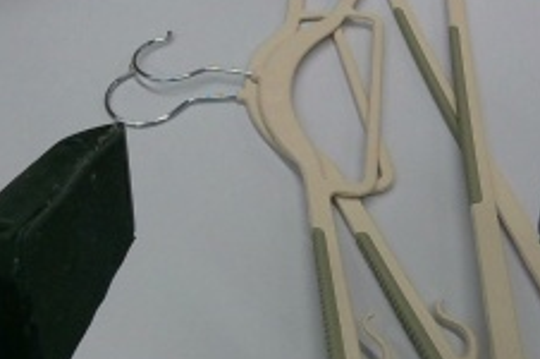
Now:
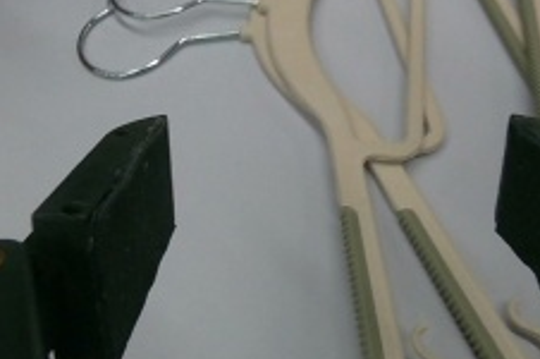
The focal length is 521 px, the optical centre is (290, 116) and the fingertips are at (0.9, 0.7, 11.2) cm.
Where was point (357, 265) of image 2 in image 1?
[323, 270]
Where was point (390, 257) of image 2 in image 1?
[348, 266]
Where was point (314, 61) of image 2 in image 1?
[294, 119]
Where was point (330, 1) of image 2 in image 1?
[309, 75]
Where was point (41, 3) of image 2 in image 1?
[75, 65]
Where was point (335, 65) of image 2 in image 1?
[311, 124]
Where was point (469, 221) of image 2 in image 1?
[409, 243]
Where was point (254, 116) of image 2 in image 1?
[245, 159]
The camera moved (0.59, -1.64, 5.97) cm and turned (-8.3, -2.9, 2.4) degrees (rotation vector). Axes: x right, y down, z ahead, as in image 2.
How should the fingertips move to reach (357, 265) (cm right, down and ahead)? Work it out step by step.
Same point in image 1: (323, 270)
Lens distortion: small
With the camera's turn undone = (323, 270) rotated by (8.3, 2.9, -2.4) degrees = (353, 189)
Parallax in y = 189 - 265 = -76 px
Pixels from centre = 189 - 116 = 73 px
Depth = (focal length * move down - pixels from centre * move ahead) / parallax = (521 * (-1.64) - 73 * 5.97) / (-76) = (-854.44 - 435.81) / (-76) = -1290.25 / (-76) = 17.0 cm
Right of the camera = (x - centre x) * depth / focal length = (357 - 290) * 17.0 / 521 = 2.2 cm
Down from the camera = (y - centre y) * depth / focal length = (265 - 116) * 17.0 / 521 = 4.9 cm
From the fingertips = (right, down, depth) - fingertips = (2.2, 4.9, 17.0) - (0.9, 0.7, 11.2) = (1.3, 4.2, 5.8) cm
Is that point where the fingertips would close? no
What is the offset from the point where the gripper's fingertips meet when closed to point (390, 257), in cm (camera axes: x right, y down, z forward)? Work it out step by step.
Same point in image 1: (348, 266)
Lens distortion: small
With the camera's turn undone = (348, 266) rotated by (8.3, 2.9, -2.4) degrees = (377, 185)
Parallax in y = 185 - 257 = -72 px
Pixels from centre = 185 - 116 = 69 px
Depth = (focal length * move down - pixels from centre * move ahead) / parallax = (521 * (-1.64) - 69 * 5.97) / (-72) = (-854.44 - 411.93) / (-72) = -1266.37 / (-72) = 17.6 cm
Right of the camera = (x - centre x) * depth / focal length = (390 - 290) * 17.6 / 521 = 3.4 cm
Down from the camera = (y - centre y) * depth / focal length = (257 - 116) * 17.6 / 521 = 4.8 cm
From the fingertips = (right, down, depth) - fingertips = (3.4, 4.8, 17.6) - (0.9, 0.7, 11.2) = (2.5, 4.1, 6.4) cm
Is that point where the fingertips would close? no
